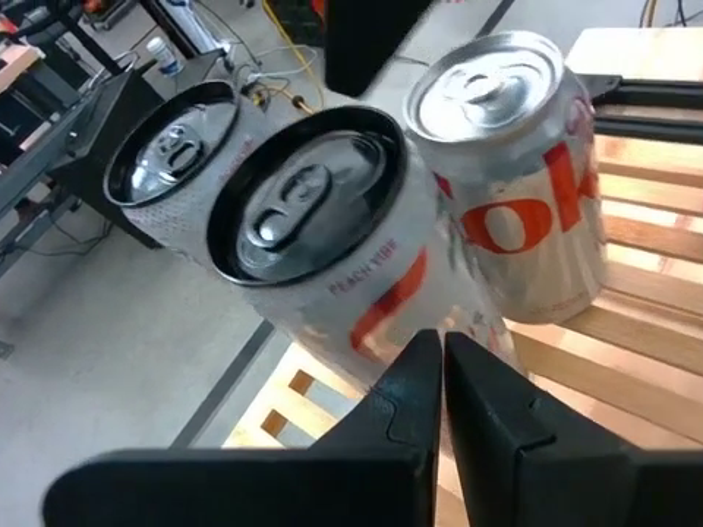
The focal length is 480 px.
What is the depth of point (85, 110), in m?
2.062
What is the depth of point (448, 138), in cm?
15.0
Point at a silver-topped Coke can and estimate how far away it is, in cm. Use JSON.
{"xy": [511, 176], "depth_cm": 14.8}
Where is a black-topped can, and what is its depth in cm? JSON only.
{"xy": [309, 242], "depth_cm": 10.4}
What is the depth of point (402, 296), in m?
0.110
